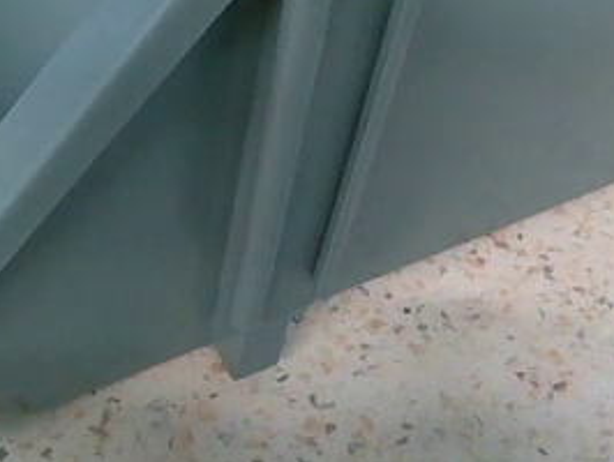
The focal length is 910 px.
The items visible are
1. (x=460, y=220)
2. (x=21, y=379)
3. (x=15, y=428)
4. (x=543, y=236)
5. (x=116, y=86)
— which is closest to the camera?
(x=116, y=86)

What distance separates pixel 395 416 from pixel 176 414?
0.145 ft

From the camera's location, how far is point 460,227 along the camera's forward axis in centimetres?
20.1

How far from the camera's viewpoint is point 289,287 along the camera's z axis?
0.167 meters

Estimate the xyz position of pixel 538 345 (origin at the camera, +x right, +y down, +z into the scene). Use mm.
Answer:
(49, 24, 206)

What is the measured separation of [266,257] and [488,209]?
7.0 centimetres

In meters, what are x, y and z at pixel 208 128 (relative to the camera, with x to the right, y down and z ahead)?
(-0.013, -0.014, 0.121)

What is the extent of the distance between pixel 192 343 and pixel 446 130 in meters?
0.066

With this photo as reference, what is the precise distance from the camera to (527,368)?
20.2cm

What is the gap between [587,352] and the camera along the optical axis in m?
0.207

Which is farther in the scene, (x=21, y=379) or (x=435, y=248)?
(x=435, y=248)

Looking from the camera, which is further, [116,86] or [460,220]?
[460,220]

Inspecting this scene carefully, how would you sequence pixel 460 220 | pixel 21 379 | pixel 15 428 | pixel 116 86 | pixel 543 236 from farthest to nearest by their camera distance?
pixel 543 236 > pixel 460 220 > pixel 15 428 > pixel 21 379 > pixel 116 86

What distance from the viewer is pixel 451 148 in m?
0.165

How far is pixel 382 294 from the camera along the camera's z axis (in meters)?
0.207

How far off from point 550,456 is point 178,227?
9.6cm

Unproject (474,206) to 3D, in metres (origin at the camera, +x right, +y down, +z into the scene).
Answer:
(0.034, -0.005, 0.195)

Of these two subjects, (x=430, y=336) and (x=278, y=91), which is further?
(x=430, y=336)

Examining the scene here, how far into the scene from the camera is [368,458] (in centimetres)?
18.4

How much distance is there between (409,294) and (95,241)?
96mm

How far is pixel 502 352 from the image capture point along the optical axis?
0.204m

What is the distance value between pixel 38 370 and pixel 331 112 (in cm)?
7.0

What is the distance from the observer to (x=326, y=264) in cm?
16.3
